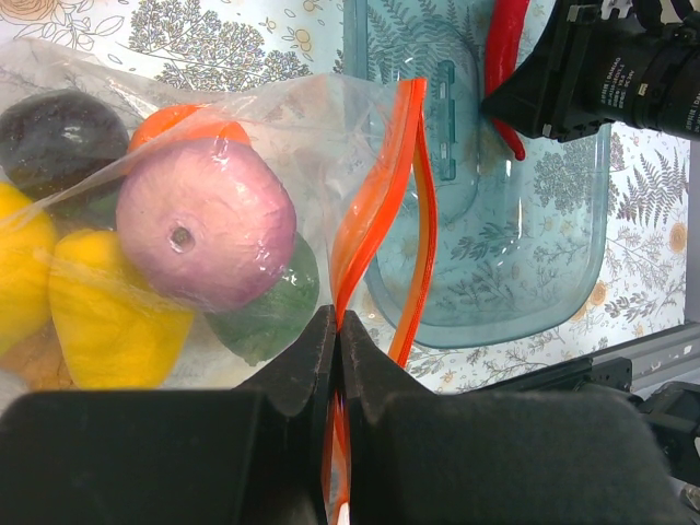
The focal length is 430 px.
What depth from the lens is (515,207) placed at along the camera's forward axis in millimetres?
437

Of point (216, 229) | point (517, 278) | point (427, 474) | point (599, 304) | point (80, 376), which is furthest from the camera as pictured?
point (599, 304)

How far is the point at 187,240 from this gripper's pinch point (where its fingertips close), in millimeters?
87

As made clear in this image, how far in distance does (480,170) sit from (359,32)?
168mm

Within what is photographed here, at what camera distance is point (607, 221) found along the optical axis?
1.653 ft

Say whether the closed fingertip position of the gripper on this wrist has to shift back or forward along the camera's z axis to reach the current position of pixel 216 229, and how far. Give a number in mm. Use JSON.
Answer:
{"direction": "forward", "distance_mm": 44}

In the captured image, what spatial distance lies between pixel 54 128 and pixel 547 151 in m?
0.43

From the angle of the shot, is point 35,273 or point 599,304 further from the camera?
point 599,304

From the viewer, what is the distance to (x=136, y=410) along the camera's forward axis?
0.03m

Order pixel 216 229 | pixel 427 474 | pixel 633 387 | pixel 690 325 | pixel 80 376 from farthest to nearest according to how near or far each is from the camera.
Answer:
pixel 690 325 > pixel 633 387 > pixel 80 376 > pixel 216 229 > pixel 427 474

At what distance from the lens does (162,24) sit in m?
0.29

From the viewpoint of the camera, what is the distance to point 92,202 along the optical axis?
0.21m

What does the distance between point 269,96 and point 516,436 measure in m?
0.32

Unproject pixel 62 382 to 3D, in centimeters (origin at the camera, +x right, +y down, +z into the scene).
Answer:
(-15.2, 6.3, 23.1)

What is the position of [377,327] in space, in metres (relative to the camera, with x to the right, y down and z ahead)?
(0.032, 0.054, 0.379)

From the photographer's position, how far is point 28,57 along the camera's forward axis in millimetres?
256

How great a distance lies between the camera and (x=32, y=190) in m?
0.22

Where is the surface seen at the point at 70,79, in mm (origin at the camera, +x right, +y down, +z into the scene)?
(-170, -118, 266)

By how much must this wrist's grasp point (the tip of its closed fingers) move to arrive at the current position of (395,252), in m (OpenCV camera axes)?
(0.049, -0.031, 0.230)

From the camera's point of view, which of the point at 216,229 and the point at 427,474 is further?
the point at 216,229

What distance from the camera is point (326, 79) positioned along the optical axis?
1.092ft

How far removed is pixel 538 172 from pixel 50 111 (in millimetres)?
424

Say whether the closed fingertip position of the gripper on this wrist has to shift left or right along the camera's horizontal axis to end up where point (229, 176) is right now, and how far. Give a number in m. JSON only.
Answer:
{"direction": "left", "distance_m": 0.050}

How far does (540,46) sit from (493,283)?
0.21 m

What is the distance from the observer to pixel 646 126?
0.28 metres

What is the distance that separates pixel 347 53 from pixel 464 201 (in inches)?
6.67

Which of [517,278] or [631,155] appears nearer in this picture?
[517,278]
